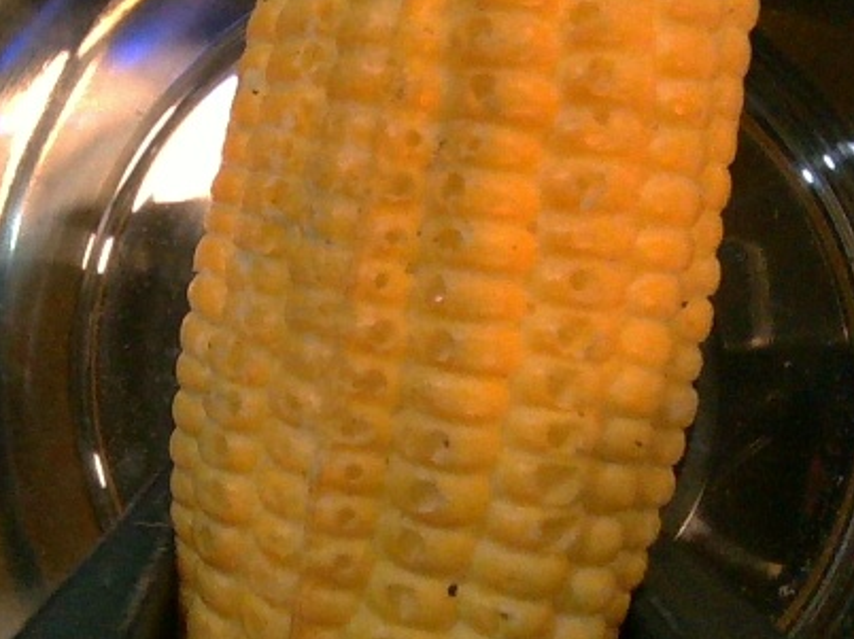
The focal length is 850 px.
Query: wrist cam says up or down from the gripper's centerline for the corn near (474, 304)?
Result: up
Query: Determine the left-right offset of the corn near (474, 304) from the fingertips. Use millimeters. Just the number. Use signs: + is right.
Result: +5
